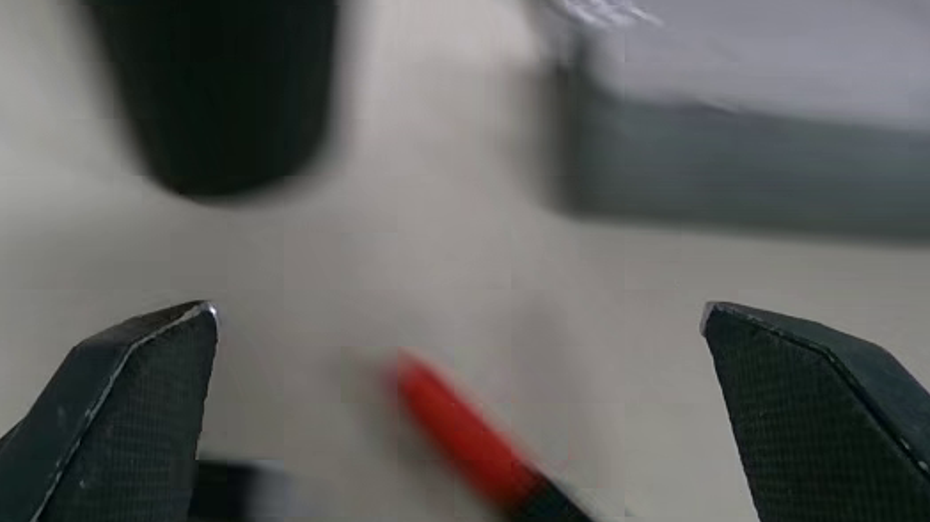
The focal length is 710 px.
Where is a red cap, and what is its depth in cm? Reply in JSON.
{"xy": [481, 455], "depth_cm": 13.9}
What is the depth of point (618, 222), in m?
0.18
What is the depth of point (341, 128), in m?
0.19
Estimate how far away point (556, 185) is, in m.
0.18
